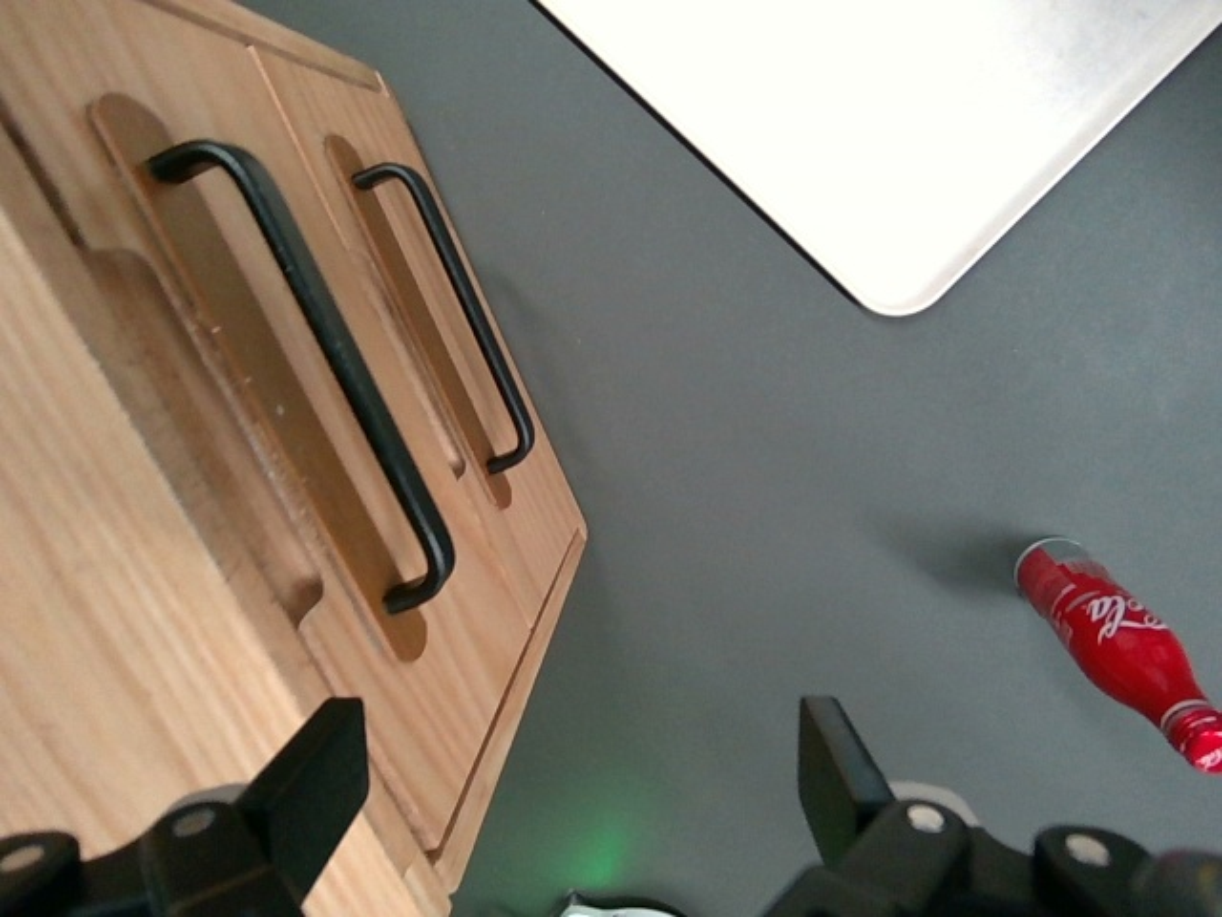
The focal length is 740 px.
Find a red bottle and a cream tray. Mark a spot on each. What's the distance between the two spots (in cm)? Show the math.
Red bottle: pixel (1117, 652), depth ≈ 41.0 cm
Cream tray: pixel (896, 115), depth ≈ 44.5 cm
Offset across the image ≈ 33.7 cm
Depth offset = 44.5 - 41.0 = 3.5 cm
Distance = √(offset across the image² + depth offset²) = √(33.7² + 3.5²) = 33.9 cm
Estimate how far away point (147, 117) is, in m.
0.233
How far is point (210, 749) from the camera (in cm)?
22.2
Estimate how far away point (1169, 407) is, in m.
0.482
